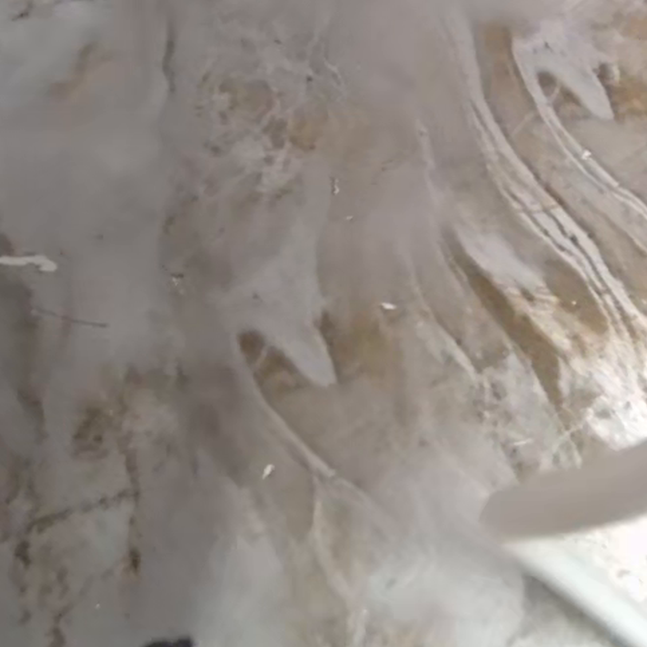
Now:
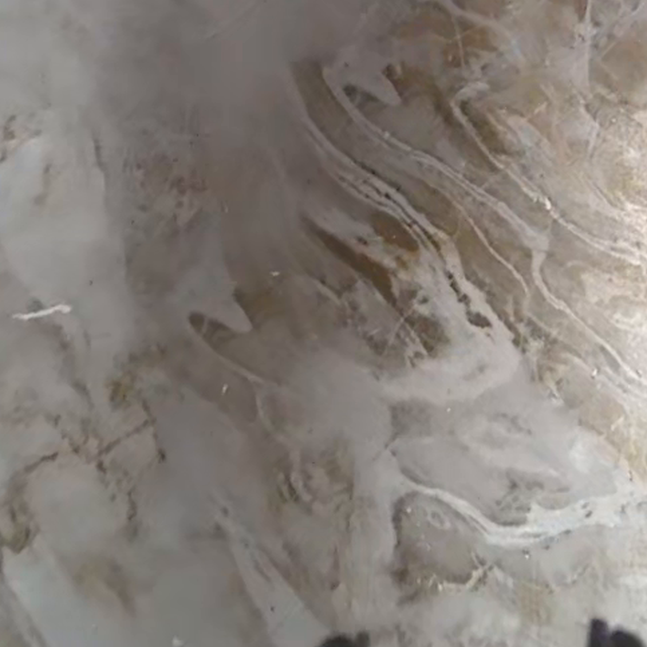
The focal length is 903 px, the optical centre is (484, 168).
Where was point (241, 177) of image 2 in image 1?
[370, 148]
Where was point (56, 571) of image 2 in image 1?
out of view
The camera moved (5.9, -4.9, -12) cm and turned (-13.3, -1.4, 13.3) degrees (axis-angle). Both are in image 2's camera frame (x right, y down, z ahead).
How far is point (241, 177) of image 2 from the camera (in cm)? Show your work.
Match in image 1: (370, 148)
Lens distortion: small
Without the rotation = (370, 148) rotated by (13.3, 1.4, -13.3) degrees = (363, -39)
Parallax in y = -39 - 177 = -216 px
Pixels from centre = -39 - 168 = -207 px
Depth = (focal length · move down - pixels from centre · move ahead) / parallax = (903 · (-4.9) - (-207) · (-12)) / (-216) = (-4424.7 - 2484) / (-216) = -6908.7 / (-216) = 32.0 cm
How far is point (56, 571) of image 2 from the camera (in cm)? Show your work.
Match in image 1: out of view, so can't triangulate
Depth ≈ 29.0 cm
